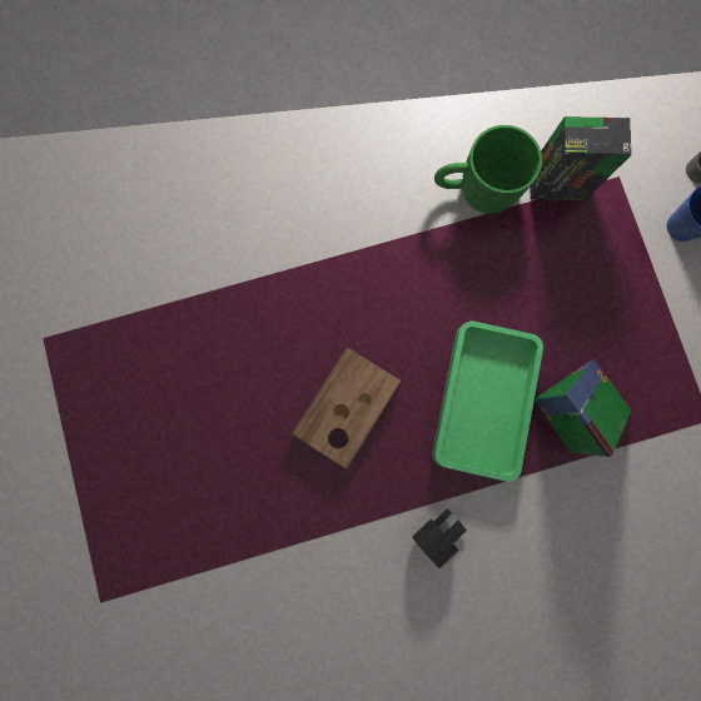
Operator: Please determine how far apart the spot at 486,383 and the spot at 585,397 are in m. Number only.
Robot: 0.10
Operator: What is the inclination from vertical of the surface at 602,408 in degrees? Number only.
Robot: 41
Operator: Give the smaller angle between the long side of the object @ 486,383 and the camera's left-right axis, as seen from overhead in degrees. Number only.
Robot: 77
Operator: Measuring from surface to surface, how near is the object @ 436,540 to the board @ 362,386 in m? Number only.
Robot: 0.09
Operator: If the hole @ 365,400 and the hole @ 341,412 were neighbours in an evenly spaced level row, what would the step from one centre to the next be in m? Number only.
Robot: 0.03
